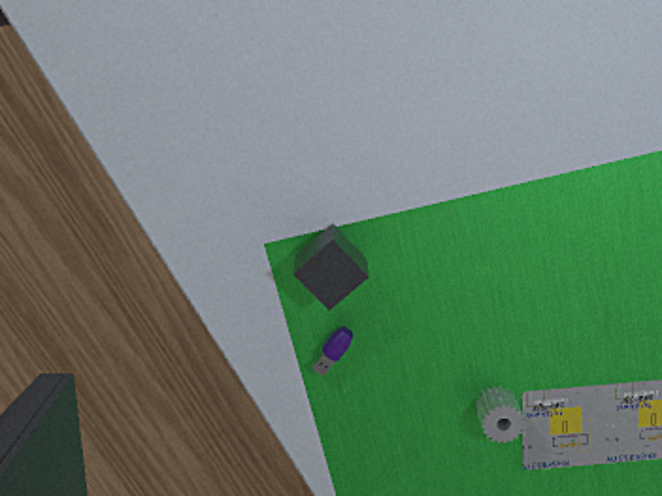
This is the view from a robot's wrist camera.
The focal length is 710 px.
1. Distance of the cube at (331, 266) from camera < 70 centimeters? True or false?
true
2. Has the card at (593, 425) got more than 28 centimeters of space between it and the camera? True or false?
true
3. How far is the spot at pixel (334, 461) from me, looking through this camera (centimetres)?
It's roughly 44.1 centimeters from the lens.
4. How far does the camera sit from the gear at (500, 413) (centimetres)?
Around 40.5 centimeters.
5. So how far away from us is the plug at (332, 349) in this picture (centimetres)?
I'd estimate 40.2 centimeters.
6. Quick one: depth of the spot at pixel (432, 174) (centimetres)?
Its depth is about 38.2 centimeters.
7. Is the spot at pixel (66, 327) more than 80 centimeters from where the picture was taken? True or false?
true
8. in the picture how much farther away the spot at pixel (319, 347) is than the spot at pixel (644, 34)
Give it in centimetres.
by 5.9 centimeters
